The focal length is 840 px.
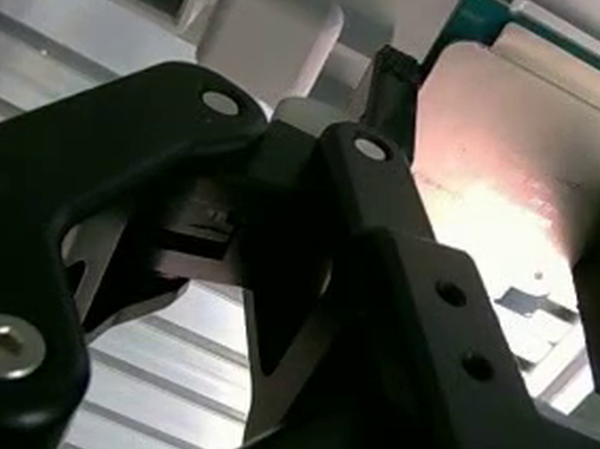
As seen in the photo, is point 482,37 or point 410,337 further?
point 482,37

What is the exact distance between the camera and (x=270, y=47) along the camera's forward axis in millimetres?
208

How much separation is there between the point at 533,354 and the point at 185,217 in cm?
36.0

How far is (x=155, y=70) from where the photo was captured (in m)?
0.11

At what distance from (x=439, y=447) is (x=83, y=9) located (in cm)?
33.4

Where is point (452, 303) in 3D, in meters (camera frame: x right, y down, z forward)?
(0.016, 0.009, 0.089)

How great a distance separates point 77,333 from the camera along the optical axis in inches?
2.89

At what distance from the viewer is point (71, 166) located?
0.09m

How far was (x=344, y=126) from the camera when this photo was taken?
11.6 centimetres

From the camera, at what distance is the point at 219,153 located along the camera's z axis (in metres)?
0.10

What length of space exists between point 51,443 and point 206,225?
0.04 m

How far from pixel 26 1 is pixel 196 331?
0.18 m

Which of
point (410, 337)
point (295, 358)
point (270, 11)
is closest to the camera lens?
point (410, 337)

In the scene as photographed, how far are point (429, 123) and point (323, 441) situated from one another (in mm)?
80

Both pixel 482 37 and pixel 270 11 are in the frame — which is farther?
pixel 270 11

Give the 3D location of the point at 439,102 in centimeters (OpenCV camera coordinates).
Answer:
(2.4, -2.1, 14.2)

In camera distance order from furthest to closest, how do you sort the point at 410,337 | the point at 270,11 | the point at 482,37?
the point at 270,11 → the point at 482,37 → the point at 410,337

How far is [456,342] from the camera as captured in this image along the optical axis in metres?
0.08

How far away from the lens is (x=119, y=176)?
0.304ft

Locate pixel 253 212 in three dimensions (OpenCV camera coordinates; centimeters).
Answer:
(-0.6, -0.1, 10.9)

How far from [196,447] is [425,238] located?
1.427 feet

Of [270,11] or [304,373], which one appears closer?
[304,373]

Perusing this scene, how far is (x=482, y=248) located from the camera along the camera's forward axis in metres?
0.15
